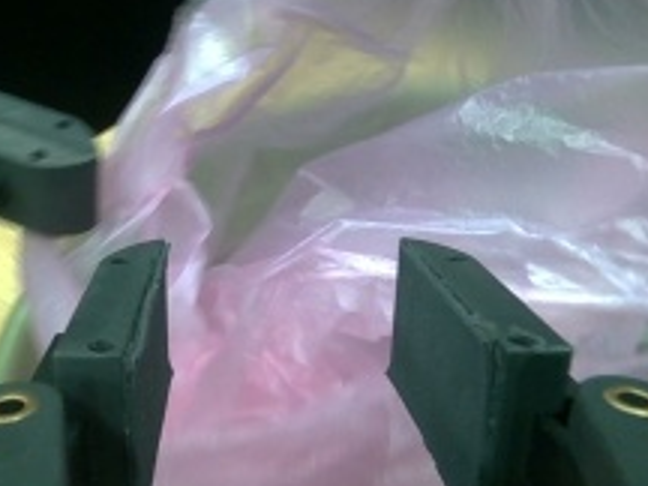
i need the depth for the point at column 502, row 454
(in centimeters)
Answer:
I'd estimate 7.7 centimeters.
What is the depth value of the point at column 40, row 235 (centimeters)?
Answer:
14.1 centimeters from the camera.
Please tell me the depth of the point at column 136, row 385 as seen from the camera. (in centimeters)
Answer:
About 7.1 centimeters from the camera.
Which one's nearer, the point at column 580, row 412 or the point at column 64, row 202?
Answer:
The point at column 580, row 412 is nearer the lens.
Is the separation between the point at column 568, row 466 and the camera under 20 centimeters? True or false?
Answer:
True.
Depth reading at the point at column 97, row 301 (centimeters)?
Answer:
I'd say 8.0 centimeters.
